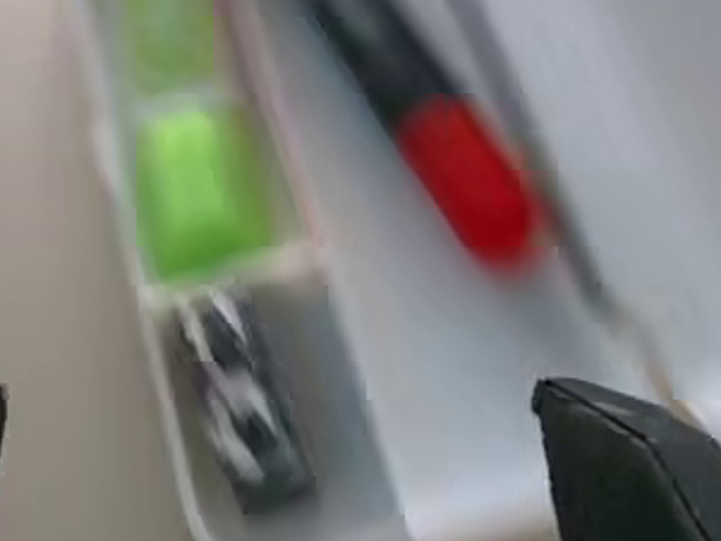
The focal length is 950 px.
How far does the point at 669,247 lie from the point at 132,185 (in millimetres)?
101

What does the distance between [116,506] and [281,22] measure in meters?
0.109

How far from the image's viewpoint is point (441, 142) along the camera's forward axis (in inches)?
7.09

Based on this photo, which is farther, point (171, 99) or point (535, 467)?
point (171, 99)

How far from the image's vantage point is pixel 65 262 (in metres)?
0.196

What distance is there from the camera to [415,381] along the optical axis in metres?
0.166

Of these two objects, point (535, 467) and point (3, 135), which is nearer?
point (535, 467)

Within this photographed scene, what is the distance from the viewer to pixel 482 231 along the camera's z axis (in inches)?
6.79

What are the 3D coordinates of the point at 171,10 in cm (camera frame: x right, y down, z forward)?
(-4.1, -5.6, 20.6)

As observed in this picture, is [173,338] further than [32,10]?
No

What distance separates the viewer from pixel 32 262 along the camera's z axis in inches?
7.77

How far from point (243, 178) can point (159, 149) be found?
19mm

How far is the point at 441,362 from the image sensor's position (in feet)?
0.549

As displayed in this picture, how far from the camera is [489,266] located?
0.175 meters

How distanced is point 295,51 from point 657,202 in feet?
0.256

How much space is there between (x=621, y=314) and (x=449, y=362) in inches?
1.16

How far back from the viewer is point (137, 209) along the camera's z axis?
0.186 metres

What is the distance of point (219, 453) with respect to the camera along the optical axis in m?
0.165

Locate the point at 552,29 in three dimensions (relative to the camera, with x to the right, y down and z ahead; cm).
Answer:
(3.7, -4.8, 20.2)

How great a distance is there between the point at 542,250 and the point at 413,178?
0.094 ft

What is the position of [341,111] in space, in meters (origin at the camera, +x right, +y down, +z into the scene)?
(-0.005, -0.032, 0.196)
